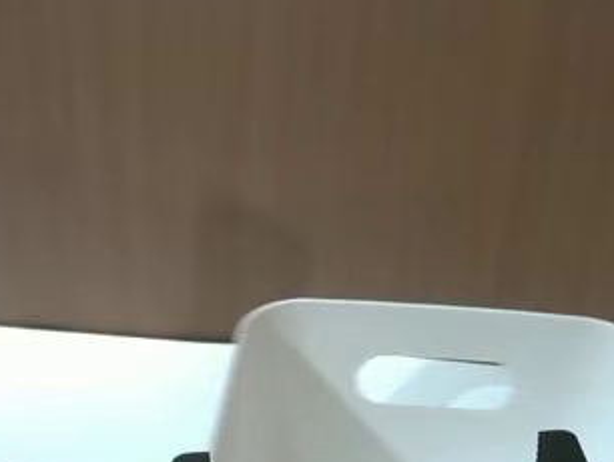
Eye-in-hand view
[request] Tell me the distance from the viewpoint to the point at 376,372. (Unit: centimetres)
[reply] Roughly 40 cm from the viewpoint.
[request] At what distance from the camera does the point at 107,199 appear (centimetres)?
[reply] Roughly 51 cm from the viewpoint.
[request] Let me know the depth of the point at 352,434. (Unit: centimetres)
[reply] It's 41 cm away.
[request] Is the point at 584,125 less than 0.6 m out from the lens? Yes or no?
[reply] Yes
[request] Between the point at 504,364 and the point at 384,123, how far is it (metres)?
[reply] About 0.16 m apart.
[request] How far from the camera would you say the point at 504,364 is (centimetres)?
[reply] 39 cm.
